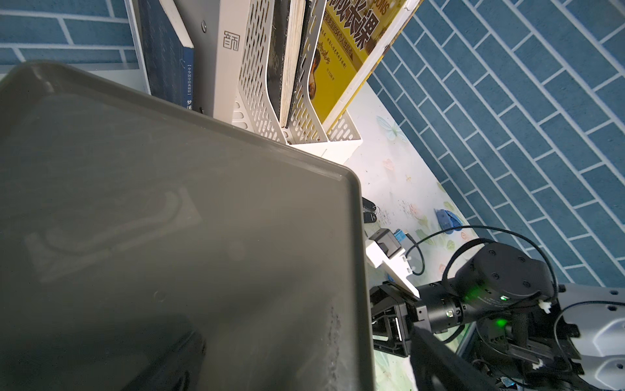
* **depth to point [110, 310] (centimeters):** 9
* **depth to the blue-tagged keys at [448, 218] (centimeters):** 55
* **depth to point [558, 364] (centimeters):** 26
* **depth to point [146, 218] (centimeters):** 11
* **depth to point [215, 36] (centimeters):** 18
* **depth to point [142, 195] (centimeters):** 11
